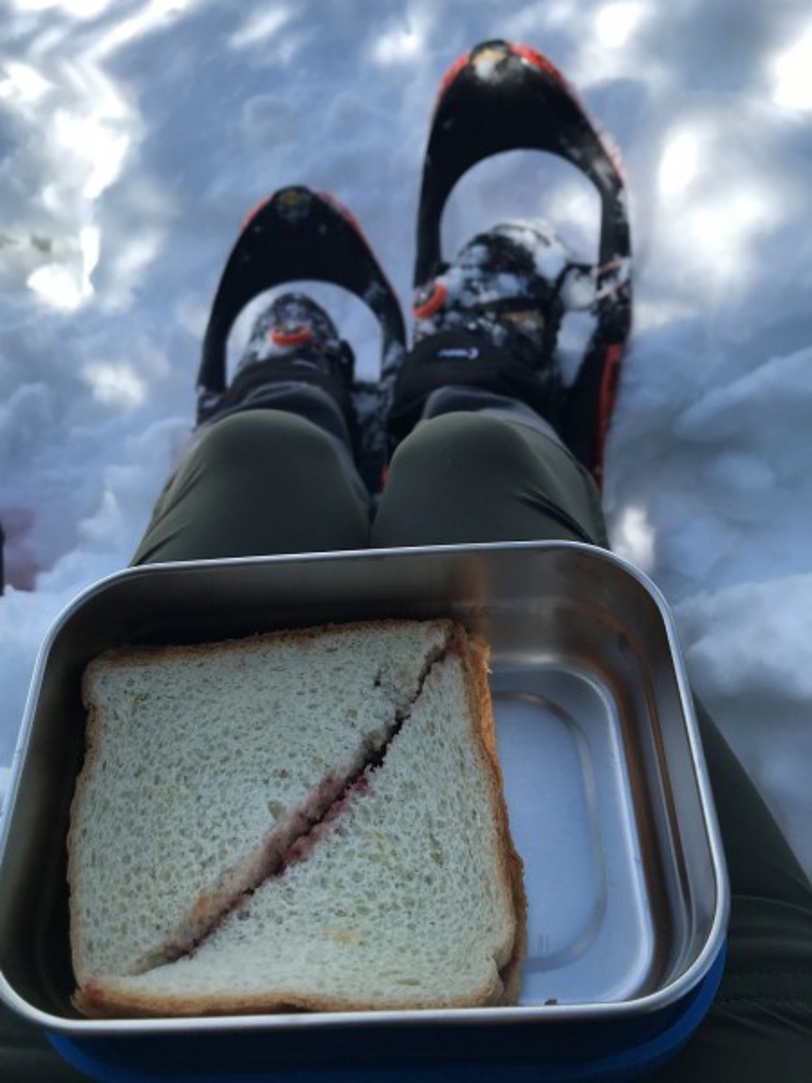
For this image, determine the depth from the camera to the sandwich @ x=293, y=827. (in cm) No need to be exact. roughly 42 centimeters
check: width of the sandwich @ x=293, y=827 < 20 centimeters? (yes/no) yes
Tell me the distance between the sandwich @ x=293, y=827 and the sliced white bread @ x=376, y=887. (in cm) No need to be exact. roughly 3 centimeters
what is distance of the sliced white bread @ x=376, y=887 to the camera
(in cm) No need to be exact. roughly 41 centimeters
